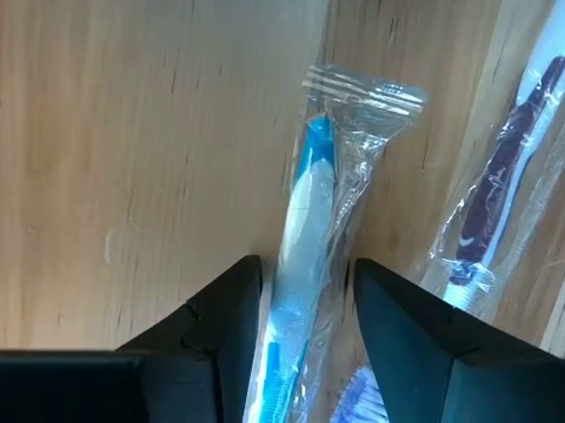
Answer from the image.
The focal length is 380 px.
Which direction would be a mistaken instruction for sliding from the dark-handled wrapped toothbrush at column 506, row 176 over to the blue-handled toothbrush at column 299, row 223 in this image, right or left? Return JSON. Answer: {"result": "right"}
To bring the dark-handled wrapped toothbrush at column 506, row 176 within the gripper's grasp, should the gripper travel toward the camera image's left side? Return JSON. Answer: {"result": "no"}
